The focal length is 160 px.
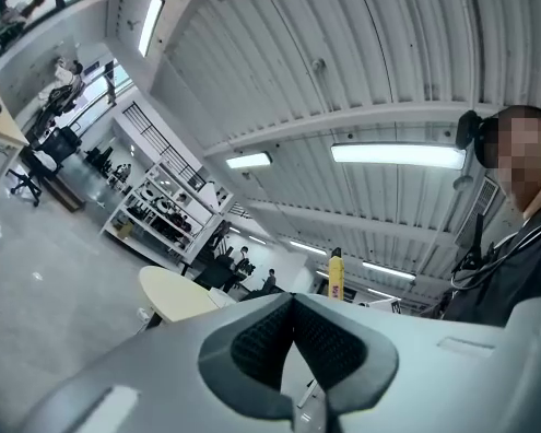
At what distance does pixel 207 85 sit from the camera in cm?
213.3

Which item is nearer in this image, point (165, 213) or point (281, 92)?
point (281, 92)

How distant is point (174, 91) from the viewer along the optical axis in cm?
260.2

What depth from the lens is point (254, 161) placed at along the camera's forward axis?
99.02 inches

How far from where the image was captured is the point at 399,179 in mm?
1662

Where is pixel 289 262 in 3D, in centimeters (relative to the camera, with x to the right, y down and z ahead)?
(67.8, 175.6, 605.3)

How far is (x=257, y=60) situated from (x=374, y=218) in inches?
114.58

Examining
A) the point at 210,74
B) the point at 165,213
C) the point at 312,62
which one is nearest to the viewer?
the point at 312,62

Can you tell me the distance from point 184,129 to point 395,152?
14.313 feet

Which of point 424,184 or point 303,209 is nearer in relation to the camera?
point 424,184

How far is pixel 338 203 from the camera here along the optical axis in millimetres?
2856

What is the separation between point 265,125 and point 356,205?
6.458ft

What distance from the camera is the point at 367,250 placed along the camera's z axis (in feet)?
11.91

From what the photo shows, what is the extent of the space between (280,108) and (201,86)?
4.916 feet

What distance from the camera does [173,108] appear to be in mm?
3163

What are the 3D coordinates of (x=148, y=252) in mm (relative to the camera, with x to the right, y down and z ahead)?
(-2777, 801, 3321)

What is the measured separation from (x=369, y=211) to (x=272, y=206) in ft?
8.34

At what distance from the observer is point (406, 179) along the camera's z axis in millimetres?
1597

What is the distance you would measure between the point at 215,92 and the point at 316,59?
1.71 m

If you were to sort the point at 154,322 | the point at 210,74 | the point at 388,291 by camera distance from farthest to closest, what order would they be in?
the point at 388,291, the point at 210,74, the point at 154,322

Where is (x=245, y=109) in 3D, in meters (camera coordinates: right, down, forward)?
(-0.404, -1.572, 2.193)

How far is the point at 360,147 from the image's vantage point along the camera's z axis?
4.252 feet
